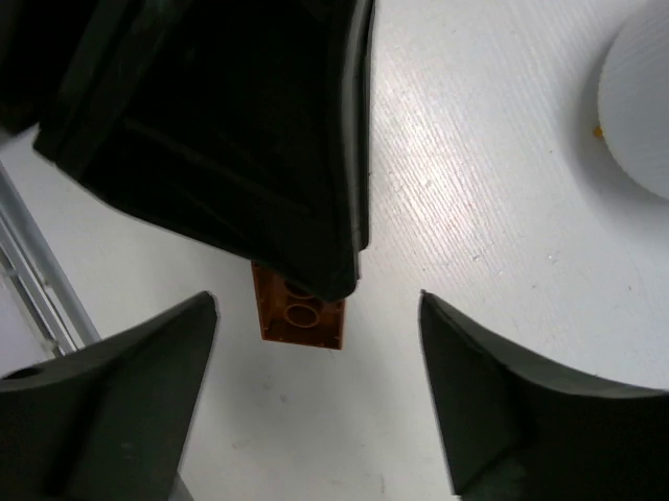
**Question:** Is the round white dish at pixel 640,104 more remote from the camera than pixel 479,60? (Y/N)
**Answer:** N.

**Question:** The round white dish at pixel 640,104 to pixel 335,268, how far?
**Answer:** 218 mm.

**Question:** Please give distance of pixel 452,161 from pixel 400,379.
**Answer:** 166 mm.

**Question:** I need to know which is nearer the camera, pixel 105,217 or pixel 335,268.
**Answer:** Pixel 335,268.

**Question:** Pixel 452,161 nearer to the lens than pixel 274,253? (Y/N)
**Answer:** N.

